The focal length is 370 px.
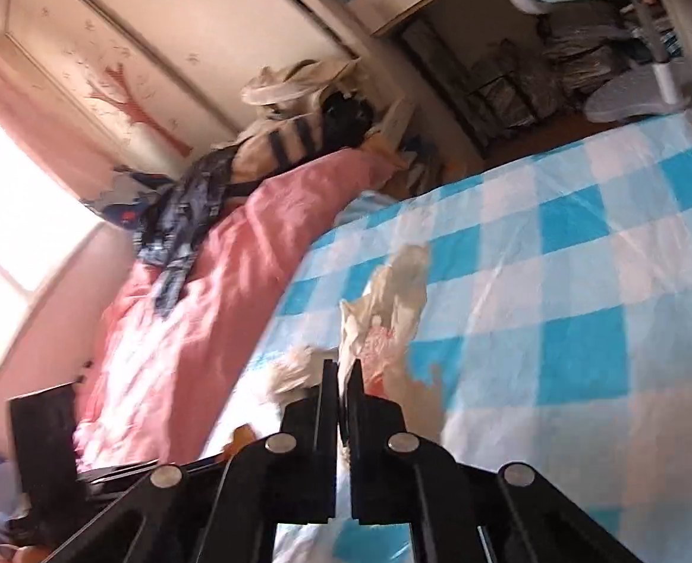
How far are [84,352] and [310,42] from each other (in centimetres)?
148.8

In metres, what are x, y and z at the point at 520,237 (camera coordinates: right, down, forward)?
(0.139, -0.035, 0.267)

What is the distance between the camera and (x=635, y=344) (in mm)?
150

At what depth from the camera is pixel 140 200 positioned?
1.34 meters

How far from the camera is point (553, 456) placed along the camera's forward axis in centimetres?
15.0

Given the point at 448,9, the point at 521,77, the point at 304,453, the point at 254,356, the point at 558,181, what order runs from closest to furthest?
the point at 304,453, the point at 558,181, the point at 254,356, the point at 521,77, the point at 448,9

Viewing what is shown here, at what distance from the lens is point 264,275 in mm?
544

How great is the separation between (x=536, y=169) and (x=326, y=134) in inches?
22.50

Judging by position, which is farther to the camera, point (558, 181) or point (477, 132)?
point (477, 132)

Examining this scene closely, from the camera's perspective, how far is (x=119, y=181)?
133.7 cm

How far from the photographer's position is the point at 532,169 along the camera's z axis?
300mm

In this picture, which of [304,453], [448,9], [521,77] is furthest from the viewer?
[448,9]

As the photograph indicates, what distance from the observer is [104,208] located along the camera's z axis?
4.118ft

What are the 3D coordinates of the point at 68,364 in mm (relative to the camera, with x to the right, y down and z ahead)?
(-1189, 355, 1209)

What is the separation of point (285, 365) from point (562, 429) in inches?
8.83

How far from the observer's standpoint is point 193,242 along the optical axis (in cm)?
75.2

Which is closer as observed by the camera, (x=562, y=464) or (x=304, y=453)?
(x=304, y=453)

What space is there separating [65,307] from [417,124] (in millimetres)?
1572

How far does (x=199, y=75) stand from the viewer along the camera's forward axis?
1.14 meters

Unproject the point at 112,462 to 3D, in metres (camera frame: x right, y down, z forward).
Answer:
(-0.363, 0.282, 0.433)

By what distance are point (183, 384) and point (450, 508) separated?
466 millimetres

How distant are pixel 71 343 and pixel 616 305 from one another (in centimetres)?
173.4

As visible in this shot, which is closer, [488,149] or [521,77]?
[521,77]
